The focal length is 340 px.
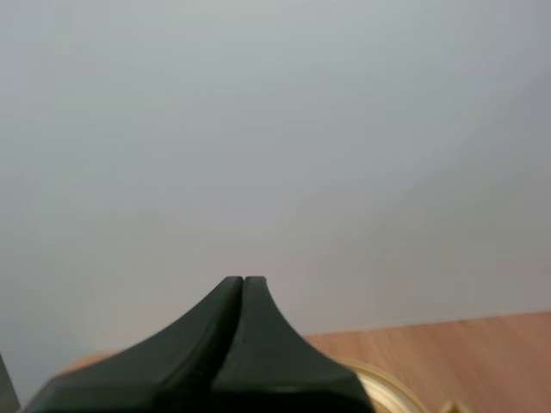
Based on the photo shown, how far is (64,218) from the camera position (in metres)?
0.422

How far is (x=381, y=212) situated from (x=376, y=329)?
0.544ft

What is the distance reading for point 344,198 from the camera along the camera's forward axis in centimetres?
40.6

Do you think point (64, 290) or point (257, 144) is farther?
point (64, 290)

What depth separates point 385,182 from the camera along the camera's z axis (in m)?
0.401

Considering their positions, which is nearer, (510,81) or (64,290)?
(510,81)

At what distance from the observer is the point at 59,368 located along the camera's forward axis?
48.5 centimetres

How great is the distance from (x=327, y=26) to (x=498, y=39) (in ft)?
0.608

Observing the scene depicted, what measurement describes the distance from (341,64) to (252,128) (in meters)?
0.121

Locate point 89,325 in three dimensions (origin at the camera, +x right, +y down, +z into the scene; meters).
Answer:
(-0.268, 0.168, 0.464)

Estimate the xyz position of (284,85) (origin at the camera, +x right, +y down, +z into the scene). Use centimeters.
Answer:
(0.3, -13.5, 37.4)

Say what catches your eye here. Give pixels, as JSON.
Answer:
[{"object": "pot", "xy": [392, 386]}]

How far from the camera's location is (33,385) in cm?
49.2

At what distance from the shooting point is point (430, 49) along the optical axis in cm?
36.1

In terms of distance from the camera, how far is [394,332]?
452 mm

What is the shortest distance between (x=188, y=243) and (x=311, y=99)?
0.233 m

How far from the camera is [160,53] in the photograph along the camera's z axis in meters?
0.368

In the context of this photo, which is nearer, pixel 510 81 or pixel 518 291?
pixel 510 81
